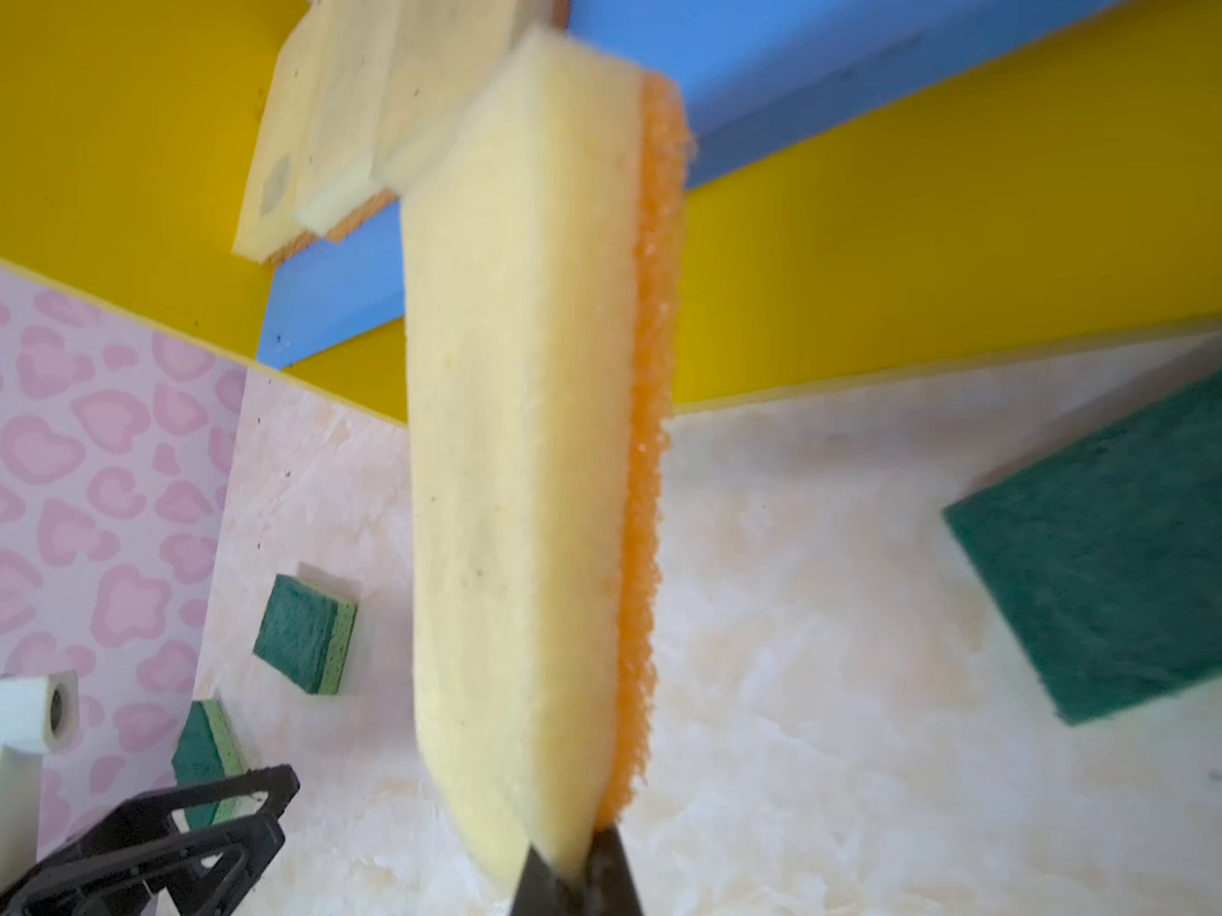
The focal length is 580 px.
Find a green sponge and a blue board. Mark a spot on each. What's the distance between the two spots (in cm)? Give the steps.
Green sponge: at (301, 643), depth ≈ 46.5 cm
Blue board: at (779, 70), depth ≈ 12.3 cm
Offset in the image plane ≈ 31.7 cm
Depth offset = 46.5 - 12.3 = 34.2 cm
Distance = √(offset in the image plane² + depth offset²) = √(31.7² + 34.2²) = 46.6 cm
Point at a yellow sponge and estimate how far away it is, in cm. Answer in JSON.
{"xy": [543, 221], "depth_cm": 7.2}
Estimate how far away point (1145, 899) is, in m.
0.163
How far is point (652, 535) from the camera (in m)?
0.079
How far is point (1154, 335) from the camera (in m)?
0.181
